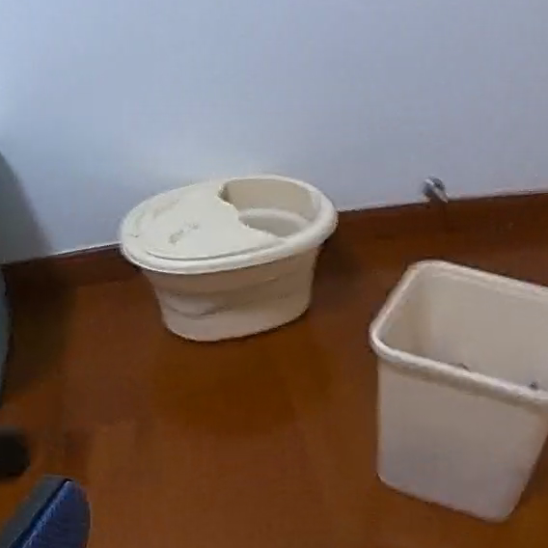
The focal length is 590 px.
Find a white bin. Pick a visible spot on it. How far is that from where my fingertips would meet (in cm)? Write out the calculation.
Where the fingertips would meet: at (335, 477), depth ~ 12.9 cm
White bin: at (476, 351), depth ~ 82.3 cm
Ahead = object depth - fingertip depth = 82.3 - 12.9 = 69.4 cm
Right of the fingertips ~ 20.5 cm
Down from the fingertips ~ 1.6 cm
Distance = sqrt(ahead**2 + right**2 + down**2) = sqrt(69.4**2 + 20.5**2 + 1.6**2) = 72.4 cm
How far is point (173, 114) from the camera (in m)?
1.073
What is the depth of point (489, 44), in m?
1.153
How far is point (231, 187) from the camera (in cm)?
113.8
